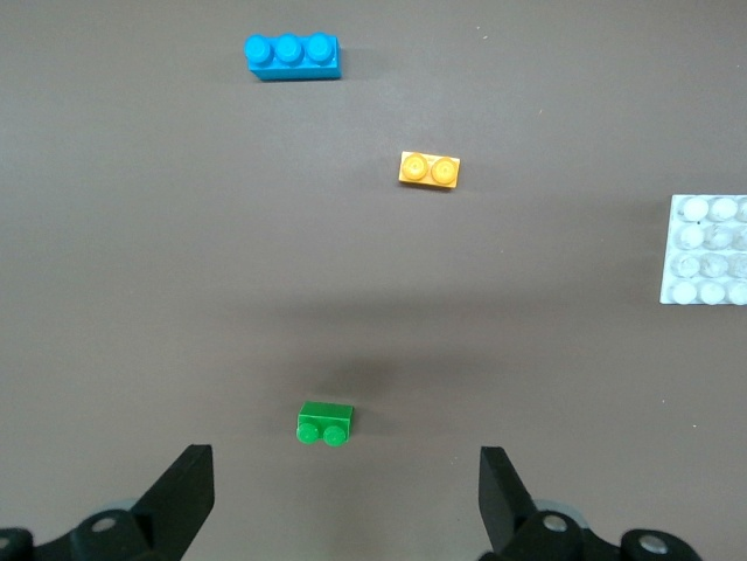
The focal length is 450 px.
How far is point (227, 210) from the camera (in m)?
0.538
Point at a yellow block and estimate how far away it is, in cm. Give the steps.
Location: (418, 168)
Opposite edges: (401, 166), (456, 174)
Span in pixels = √((456 - 401)² + (174 - 166)²) = 56 px
Real span ≈ 5.9 cm
Depth = focal length · real span / span in pixels = 450 · 5.9 / 56 = 47.4 cm
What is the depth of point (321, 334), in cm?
56.3
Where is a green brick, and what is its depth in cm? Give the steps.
Location: (328, 421)
Opposite edges: (297, 421), (351, 426)
Span in pixels = √((351 - 297)² + (426 - 421)²) = 54 px
Real span ≈ 6.4 cm
Depth = focal length · real span / span in pixels = 450 · 6.4 / 54 = 53.3 cm
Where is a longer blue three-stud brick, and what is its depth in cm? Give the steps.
Location: (286, 57)
Opposite edges: (246, 57), (339, 55)
Span in pixels = √((339 - 246)² + (57 - 55)²) = 93 px
Real span ≈ 9.4 cm
Depth = focal length · real span / span in pixels = 450 · 9.4 / 93 = 45.5 cm
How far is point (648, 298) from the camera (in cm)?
54.0
